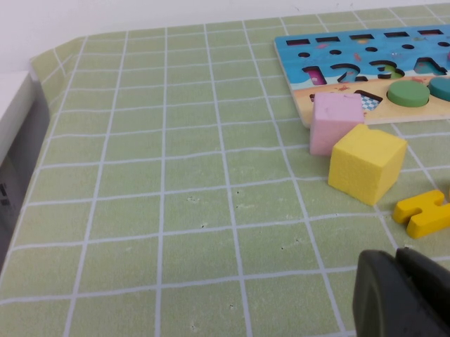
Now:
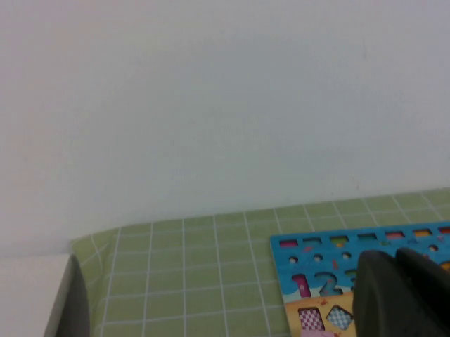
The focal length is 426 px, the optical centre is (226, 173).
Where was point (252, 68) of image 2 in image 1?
out of view
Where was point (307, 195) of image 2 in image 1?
[321, 1]
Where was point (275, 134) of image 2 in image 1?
out of view
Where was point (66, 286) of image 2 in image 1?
[23, 100]
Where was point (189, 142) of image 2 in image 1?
out of view
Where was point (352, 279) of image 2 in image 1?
[380, 68]
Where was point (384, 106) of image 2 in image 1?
out of view
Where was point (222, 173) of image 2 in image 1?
out of view
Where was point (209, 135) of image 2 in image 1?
out of view
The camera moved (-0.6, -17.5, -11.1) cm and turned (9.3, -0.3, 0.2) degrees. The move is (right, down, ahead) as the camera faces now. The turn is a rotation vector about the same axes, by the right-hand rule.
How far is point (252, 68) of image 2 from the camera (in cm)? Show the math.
Same point in image 1: out of view, so can't triangulate
Depth: about 61.3 cm
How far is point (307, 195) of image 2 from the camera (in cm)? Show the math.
Same point in image 1: (321, 1)
Lens distortion: small
Corrected for the turn = (321, 1) rotated by (-9.3, 0.3, -0.2) degrees = (318, 77)
Shift in y = 77 - 195 = -118 px
Pixels from centre = 77 - 173 = -96 px
Depth = (focal length * move down - pixels from centre * move ahead) / shift = (426 * (-17.5) - (-96) * (-11.1)) / (-118) = (-7455 - 1065.6) / (-118) = -8520.6 / (-118) = 72.2 cm
